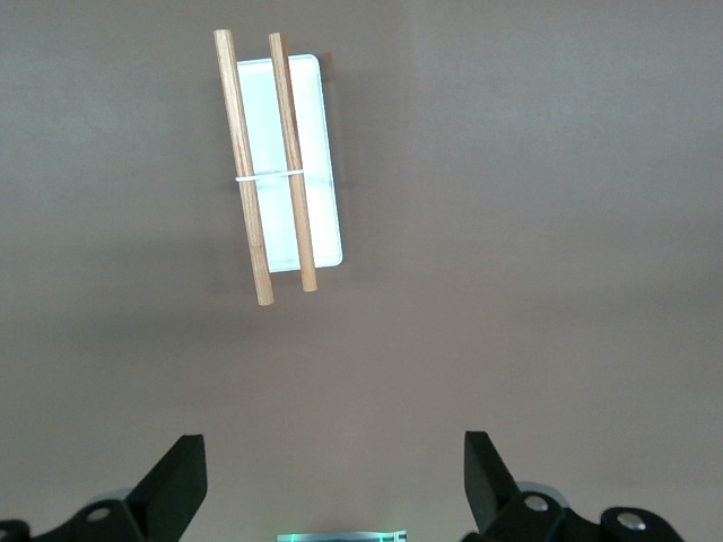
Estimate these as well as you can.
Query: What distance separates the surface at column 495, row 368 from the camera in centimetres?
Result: 58.7 centimeters.
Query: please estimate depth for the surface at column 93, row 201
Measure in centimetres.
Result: 51.4 centimeters.
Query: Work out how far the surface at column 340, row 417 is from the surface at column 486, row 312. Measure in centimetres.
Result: 24.2 centimeters.
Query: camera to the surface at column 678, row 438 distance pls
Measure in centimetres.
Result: 62.5 centimeters.
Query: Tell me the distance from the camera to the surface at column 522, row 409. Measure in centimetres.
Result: 60.4 centimeters.
